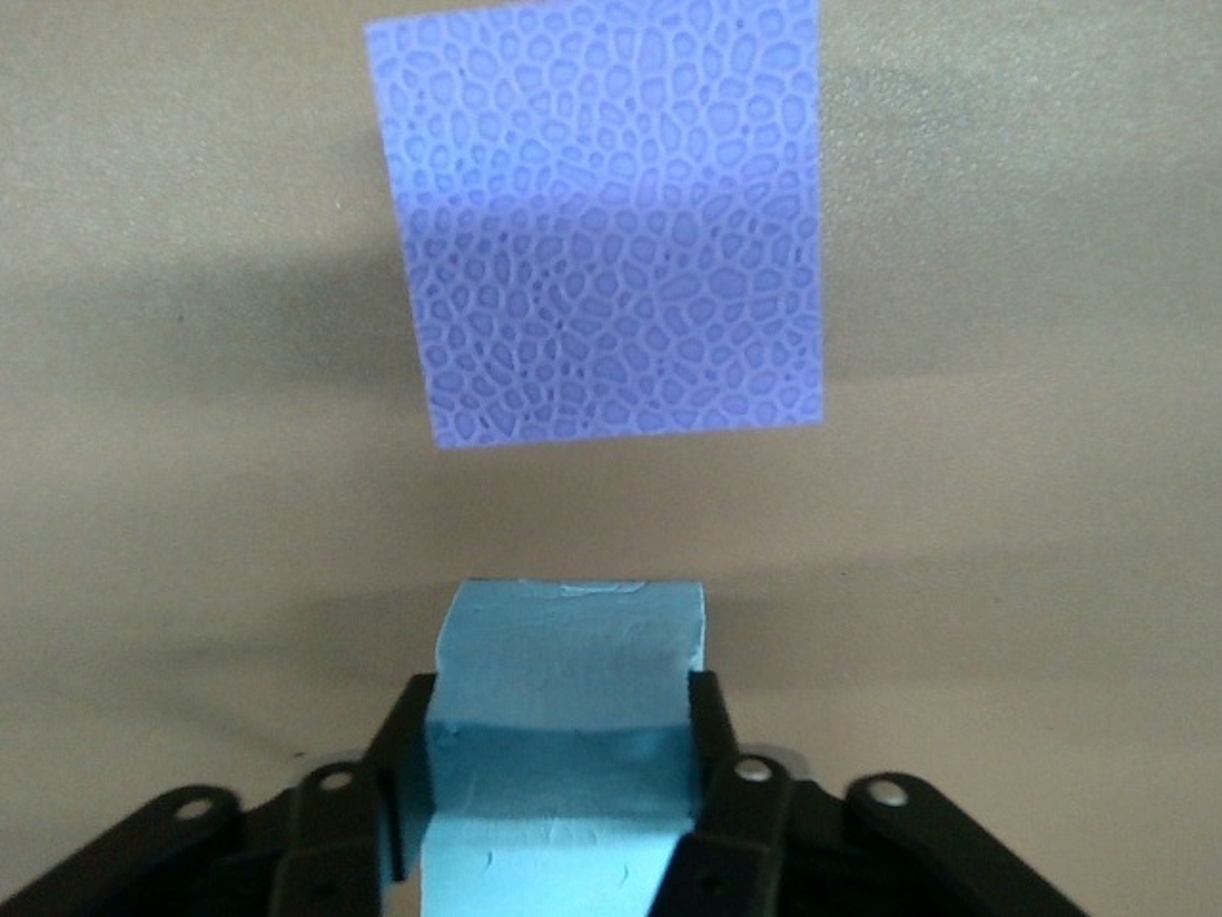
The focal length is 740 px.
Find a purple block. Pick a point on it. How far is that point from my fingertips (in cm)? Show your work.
Where the fingertips would meet: at (567, 730), depth ≈ 16.4 cm
Purple block: at (604, 163), depth ≈ 15.0 cm
Ahead = object depth - fingertip depth = 15.0 - 16.4 = -1.4 cm
Right of the fingertips ≈ 0.8 cm
Down from the fingertips ≈ -12.0 cm
Distance = √(ahead² + right² + down²) = √((-1.4)² + 0.8² + (-12.0)²) = 12.1 cm
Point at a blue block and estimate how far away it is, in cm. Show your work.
Position in the image: (562, 755)
Edges: (428, 745), (692, 754)
Size in pixels = √((692 - 428)² + (754 - 745)²) = 264 px
Physical size ≈ 4.7 cm
Depth = focal length · physical size / size in pixels = 740 · 4.7 / 264 = 13.2 cm
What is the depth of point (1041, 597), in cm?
17.9
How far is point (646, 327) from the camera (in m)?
0.16
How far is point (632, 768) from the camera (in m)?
0.13
